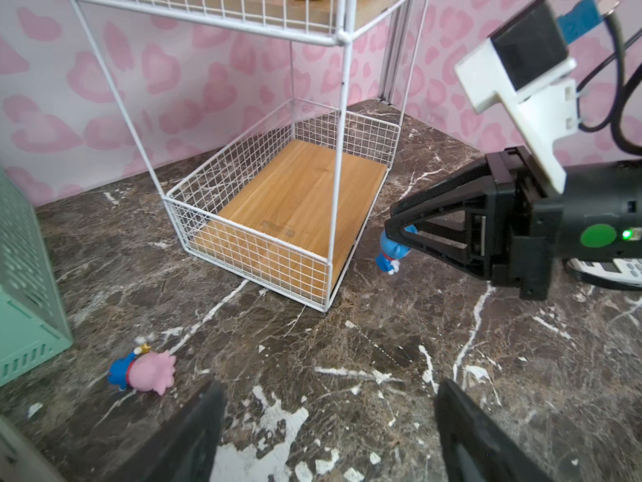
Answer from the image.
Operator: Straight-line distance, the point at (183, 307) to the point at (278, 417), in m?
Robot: About 0.151m.
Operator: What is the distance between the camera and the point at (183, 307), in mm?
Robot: About 301mm.
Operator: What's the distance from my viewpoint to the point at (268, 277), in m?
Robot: About 0.319m.
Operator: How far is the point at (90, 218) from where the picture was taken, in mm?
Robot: About 384mm.
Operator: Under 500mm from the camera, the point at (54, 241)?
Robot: Yes.
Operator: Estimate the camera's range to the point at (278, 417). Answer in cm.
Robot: About 23.6cm.
